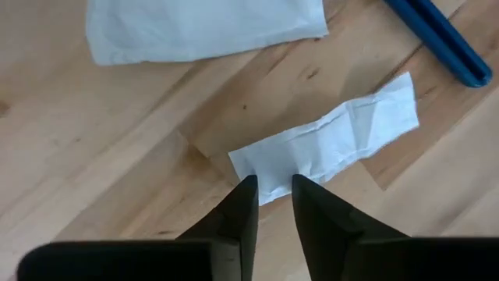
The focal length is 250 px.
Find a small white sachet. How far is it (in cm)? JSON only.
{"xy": [335, 140], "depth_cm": 10.8}
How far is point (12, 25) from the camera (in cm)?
8.5
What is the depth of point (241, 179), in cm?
10.8
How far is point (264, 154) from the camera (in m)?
0.107
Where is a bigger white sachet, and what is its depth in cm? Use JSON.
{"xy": [195, 28], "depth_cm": 9.4}
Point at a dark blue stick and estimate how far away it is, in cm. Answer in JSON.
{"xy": [437, 39], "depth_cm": 10.6}
